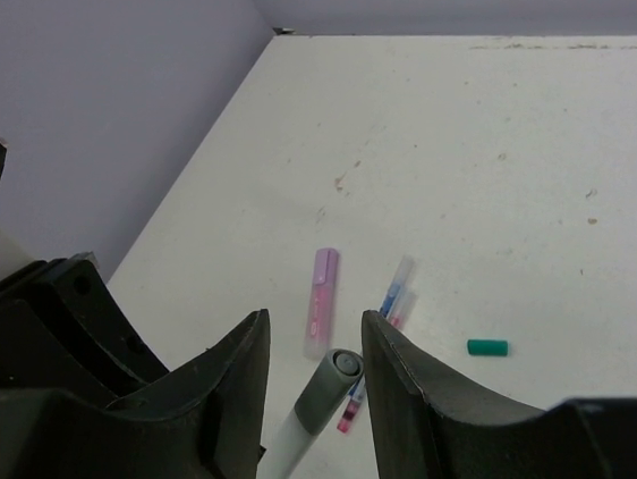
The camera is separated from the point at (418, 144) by 50 centimetres.
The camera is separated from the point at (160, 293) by 60 centimetres.
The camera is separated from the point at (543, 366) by 34 centimetres.
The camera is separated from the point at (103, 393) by 16 centimetres.
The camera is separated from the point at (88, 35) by 60 centimetres.
